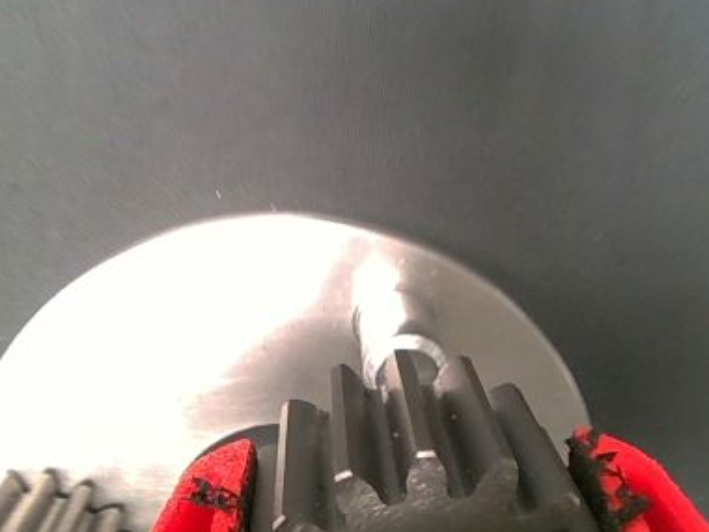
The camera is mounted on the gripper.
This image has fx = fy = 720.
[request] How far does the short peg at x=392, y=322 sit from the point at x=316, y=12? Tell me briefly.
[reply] approx 2.4 inches
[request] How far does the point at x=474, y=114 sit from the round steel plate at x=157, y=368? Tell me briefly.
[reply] approx 3.2 inches
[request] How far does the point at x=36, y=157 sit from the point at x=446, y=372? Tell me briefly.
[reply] approx 3.7 inches
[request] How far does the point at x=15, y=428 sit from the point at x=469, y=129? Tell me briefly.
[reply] approx 4.4 inches
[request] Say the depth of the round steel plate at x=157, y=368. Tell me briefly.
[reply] It's 5.8 inches away.
